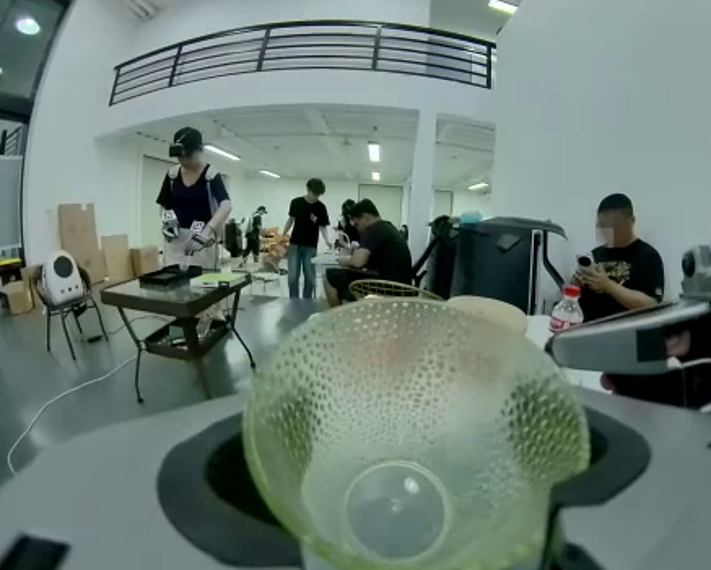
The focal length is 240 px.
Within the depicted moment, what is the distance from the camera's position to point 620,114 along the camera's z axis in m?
0.69

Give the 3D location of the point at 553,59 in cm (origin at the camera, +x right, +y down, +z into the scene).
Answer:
(150.3, -185.1, 110.6)

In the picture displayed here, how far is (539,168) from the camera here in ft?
5.05

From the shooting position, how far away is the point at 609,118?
0.77m

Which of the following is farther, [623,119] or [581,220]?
[581,220]

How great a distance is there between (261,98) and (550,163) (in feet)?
10.42

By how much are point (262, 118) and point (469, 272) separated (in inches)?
143.47

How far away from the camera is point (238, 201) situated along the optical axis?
6230 millimetres

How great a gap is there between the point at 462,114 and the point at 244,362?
3262 mm

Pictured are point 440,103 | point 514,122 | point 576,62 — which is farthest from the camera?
point 440,103

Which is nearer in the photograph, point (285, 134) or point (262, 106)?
point (262, 106)

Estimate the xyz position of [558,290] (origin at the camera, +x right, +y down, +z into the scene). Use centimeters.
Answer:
(121.3, 5.5, 117.5)

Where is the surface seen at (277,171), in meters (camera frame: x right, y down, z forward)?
(-2.076, -2.825, 5.992)

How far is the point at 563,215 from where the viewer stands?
1.29m

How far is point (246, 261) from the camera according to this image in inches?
221.84

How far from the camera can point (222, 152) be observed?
170.92 inches

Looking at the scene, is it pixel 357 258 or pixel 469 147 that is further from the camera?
pixel 469 147

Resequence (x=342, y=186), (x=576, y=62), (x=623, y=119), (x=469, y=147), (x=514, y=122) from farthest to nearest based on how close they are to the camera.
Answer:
1. (x=342, y=186)
2. (x=469, y=147)
3. (x=514, y=122)
4. (x=576, y=62)
5. (x=623, y=119)

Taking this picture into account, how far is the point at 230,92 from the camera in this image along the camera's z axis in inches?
99.59

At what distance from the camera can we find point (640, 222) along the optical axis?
698 millimetres

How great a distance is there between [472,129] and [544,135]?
1.53 m

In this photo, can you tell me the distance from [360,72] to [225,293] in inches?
109.19

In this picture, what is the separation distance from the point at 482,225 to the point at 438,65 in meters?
2.63
